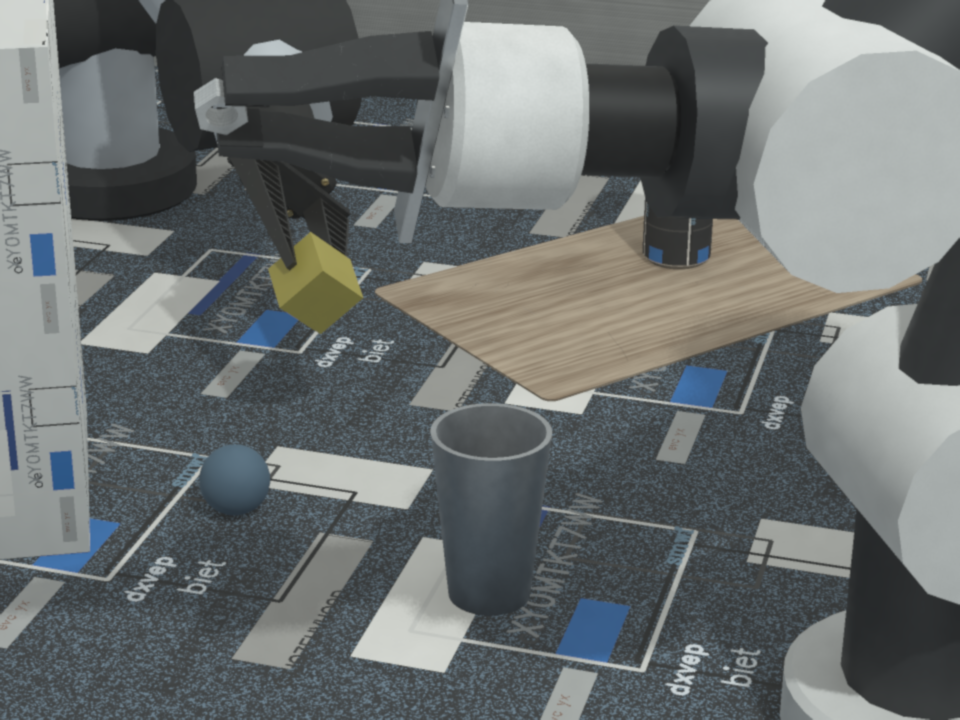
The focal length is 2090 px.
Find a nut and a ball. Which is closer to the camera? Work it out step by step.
Nut: at (219, 116), depth ≈ 84.3 cm
Ball: at (234, 479), depth ≈ 123.9 cm
Depths: 84.3 < 123.9
Closer: nut
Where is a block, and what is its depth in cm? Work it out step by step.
Pixel: (316, 284)
Edges: (297, 263), (342, 315)
Span in pixels = sqrt((342 - 297)^2 + (315 - 263)^2) = 69 px
Real span ≈ 4.3 cm
Depth = focal length * real span / span in pixels = 2090 * 4.3 / 69 = 130.2 cm
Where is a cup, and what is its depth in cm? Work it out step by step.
Pixel: (490, 502)
Edges: (491, 403), (491, 615)
Span in pixels = 615 - 403 = 212 px
Real span ≈ 11.8 cm
Depth = focal length * real span / span in pixels = 2090 * 11.8 / 212 = 116.3 cm
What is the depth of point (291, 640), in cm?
114.4
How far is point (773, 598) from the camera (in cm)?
118.7
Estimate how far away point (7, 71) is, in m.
1.091
